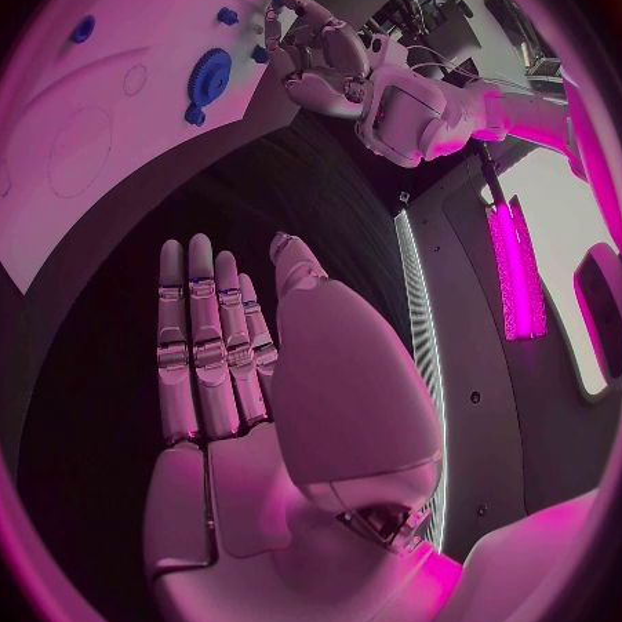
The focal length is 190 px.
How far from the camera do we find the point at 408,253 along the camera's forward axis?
209.0 centimetres

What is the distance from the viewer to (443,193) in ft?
6.384

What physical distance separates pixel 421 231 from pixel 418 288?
77.2 cm

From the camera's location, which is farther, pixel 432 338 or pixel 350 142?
pixel 350 142

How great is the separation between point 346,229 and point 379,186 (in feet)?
5.572

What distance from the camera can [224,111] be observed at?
0.207 metres

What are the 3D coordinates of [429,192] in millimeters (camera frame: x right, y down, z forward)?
(1740, -1374, 2196)

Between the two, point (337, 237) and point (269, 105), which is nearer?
point (269, 105)

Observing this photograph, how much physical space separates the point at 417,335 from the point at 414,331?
0.051m

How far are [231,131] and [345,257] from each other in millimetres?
901

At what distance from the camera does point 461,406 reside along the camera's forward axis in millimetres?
988

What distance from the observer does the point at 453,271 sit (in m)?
1.476

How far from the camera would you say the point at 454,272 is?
4.778 feet

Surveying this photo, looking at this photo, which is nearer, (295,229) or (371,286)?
(295,229)

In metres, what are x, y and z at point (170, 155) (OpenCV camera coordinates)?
(-0.185, -0.167, 0.169)

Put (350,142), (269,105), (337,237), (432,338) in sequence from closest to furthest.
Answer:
(269,105) < (337,237) < (432,338) < (350,142)

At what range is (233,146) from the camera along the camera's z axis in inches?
13.40

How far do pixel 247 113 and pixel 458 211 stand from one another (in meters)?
2.342

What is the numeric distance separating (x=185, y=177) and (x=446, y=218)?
97.26 inches

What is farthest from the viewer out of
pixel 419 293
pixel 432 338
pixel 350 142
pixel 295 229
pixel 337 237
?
pixel 350 142

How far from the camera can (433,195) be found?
2100 mm

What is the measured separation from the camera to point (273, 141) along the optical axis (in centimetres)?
101.7

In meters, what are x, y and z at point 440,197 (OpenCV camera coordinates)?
(1.735, -1.195, 1.965)
